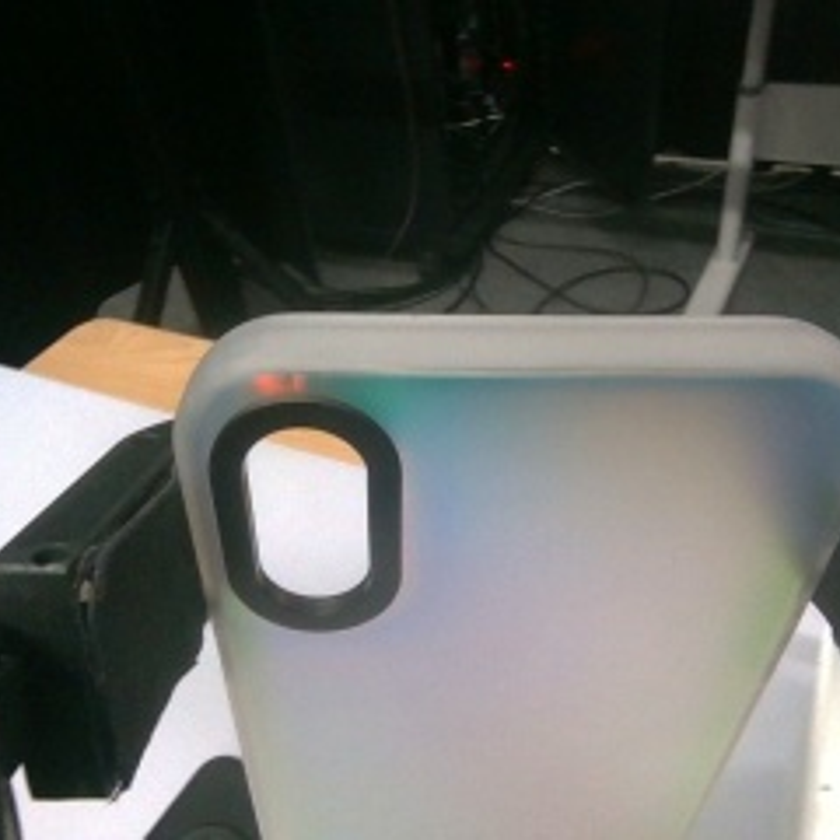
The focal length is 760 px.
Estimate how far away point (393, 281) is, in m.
1.777
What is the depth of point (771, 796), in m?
0.281
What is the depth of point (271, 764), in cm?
9.4
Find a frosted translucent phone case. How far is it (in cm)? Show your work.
Pixel: (533, 593)
Edge pixels: (204, 577), (820, 577)
Size in pixels = 820 - 204 = 616 px
True size: about 6.4 cm
Distance from the camera = focal length * true size / size in pixels = 760 * 6.4 / 616 = 7.9 cm
